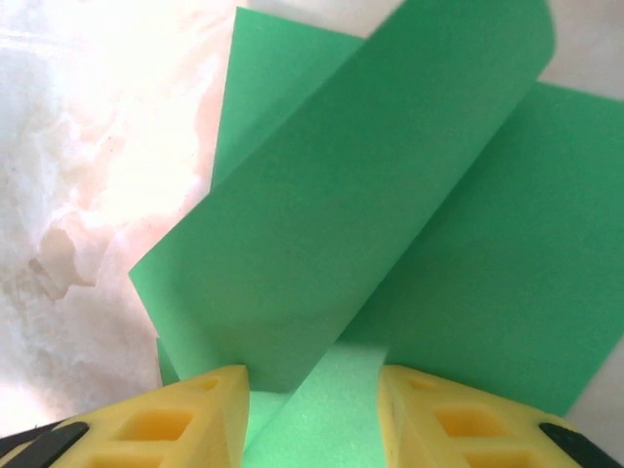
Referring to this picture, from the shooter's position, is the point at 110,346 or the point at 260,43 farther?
the point at 110,346

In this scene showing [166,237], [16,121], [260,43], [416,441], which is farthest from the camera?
[16,121]

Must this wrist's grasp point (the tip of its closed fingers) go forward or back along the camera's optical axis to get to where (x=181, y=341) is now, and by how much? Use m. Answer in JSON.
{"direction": "forward", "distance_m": 0.019}

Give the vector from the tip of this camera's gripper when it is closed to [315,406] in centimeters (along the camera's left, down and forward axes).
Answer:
(0.0, 1.0, 1.1)

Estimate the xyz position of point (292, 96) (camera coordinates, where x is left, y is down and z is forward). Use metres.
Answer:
(0.005, -0.032, 0.087)

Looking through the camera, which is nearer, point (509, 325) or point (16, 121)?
point (509, 325)

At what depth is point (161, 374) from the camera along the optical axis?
139mm

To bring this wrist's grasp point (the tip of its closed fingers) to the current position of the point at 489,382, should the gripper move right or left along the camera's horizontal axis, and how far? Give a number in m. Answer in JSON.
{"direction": "right", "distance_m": 0.037}

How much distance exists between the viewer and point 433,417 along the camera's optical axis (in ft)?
0.215

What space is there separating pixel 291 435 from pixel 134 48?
11.9cm

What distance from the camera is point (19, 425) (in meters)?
0.218

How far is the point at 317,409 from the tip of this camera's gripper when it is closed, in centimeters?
1.5

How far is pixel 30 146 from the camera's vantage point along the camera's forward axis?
0.141 meters

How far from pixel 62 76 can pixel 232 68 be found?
0.069 meters

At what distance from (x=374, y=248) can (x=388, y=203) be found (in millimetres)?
10

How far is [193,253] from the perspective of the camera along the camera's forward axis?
0.352 feet

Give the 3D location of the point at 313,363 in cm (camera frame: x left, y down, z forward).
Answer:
(0.0, 3.1, 9.5)

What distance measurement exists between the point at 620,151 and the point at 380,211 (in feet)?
0.136

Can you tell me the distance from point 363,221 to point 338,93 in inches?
1.08

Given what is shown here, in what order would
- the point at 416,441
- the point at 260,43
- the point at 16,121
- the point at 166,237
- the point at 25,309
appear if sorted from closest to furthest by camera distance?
the point at 416,441, the point at 260,43, the point at 166,237, the point at 16,121, the point at 25,309

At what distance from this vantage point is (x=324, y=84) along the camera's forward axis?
0.266 ft

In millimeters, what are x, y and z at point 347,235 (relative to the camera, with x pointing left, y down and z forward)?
(-8, -1, 85)

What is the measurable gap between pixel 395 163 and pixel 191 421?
6.1 cm

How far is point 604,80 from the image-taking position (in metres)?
0.061

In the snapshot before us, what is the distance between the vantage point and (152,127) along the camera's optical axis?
110mm

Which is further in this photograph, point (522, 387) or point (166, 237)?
point (166, 237)

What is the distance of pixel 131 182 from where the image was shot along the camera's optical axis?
12.0 centimetres
